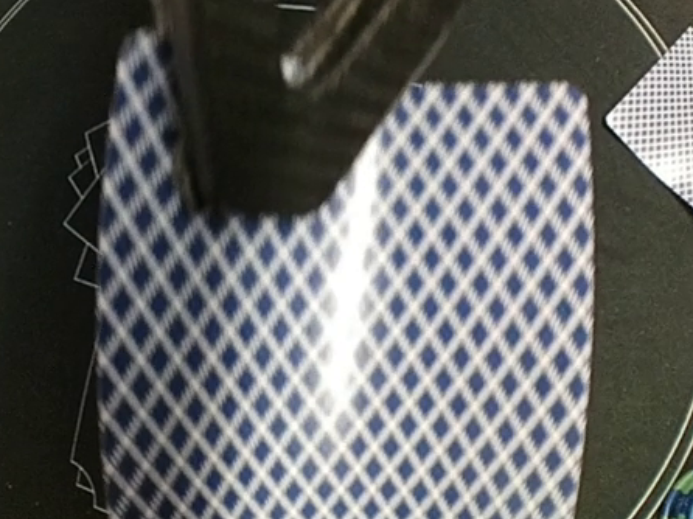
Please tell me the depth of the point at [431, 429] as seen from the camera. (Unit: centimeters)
about 5.8 centimeters
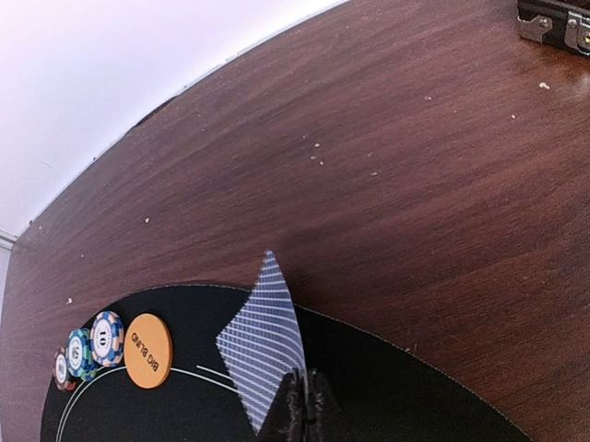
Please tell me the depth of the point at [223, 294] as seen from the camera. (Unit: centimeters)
about 16.3 centimeters
